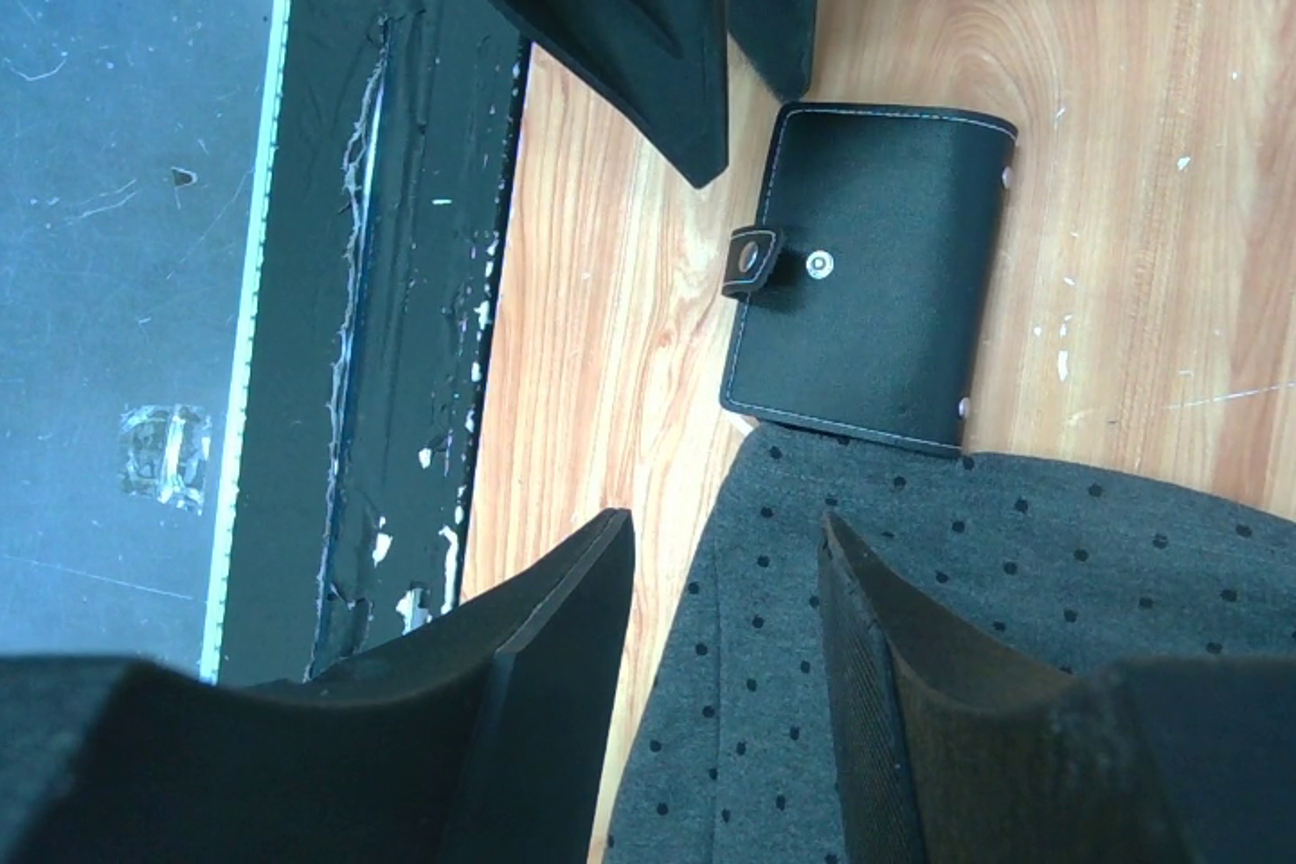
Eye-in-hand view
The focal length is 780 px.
Planning a pinch grasp: is the card holder narrower than the 7 inches finger gap?
Options: Yes | No
Yes

How far does the camera sit from the card holder?
Options: 9.6 inches | 20.9 inches | 45.3 inches
9.6 inches

